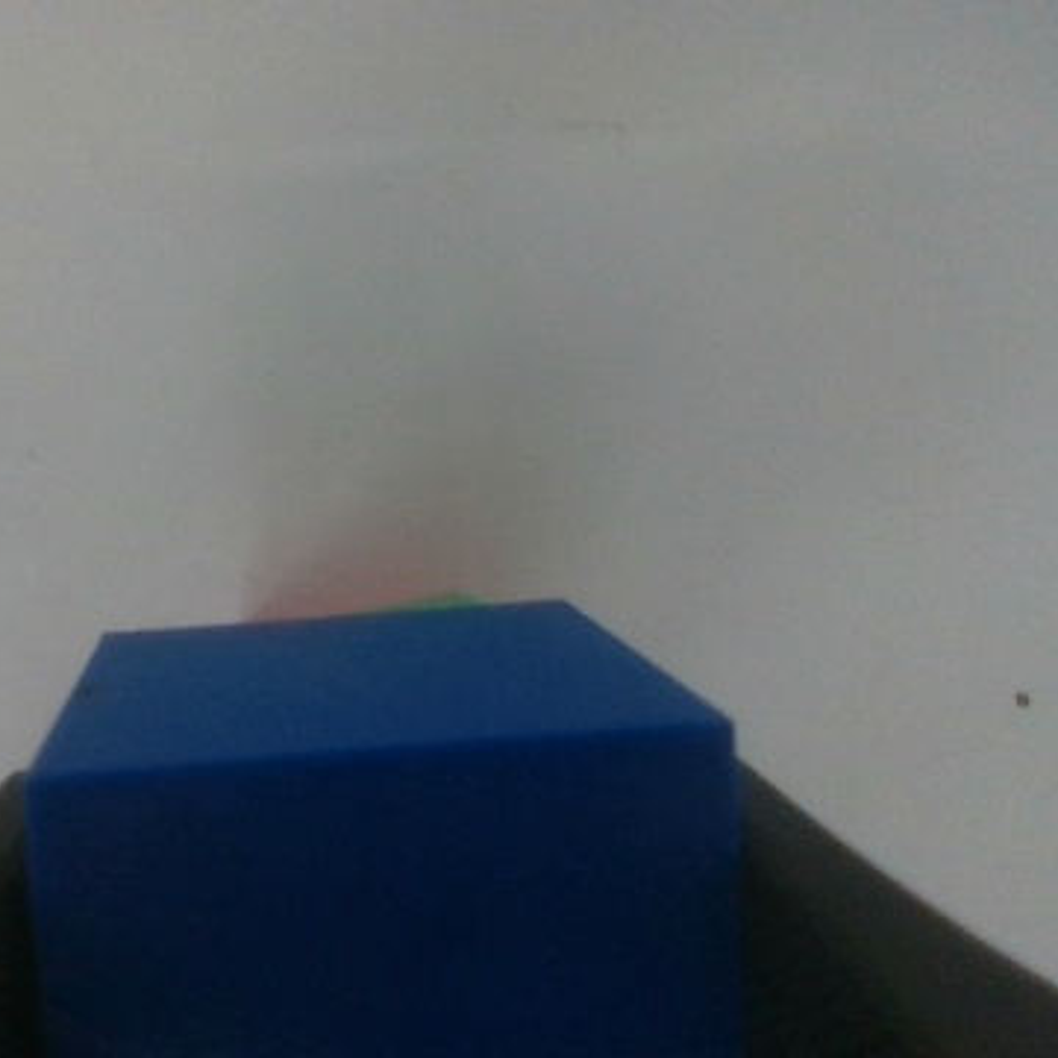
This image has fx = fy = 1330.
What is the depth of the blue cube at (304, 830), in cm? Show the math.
True span ≈ 5.6 cm
Opposite edges: (27, 830), (739, 830)
Span in the image = 739 − 27 = 712 px
Distance = focal length × true span ÷ span in the image = 1330 × 5.6 ÷ 712 = 10.5 cm
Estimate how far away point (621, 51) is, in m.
0.278
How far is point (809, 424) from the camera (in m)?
0.278
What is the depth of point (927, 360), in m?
0.278
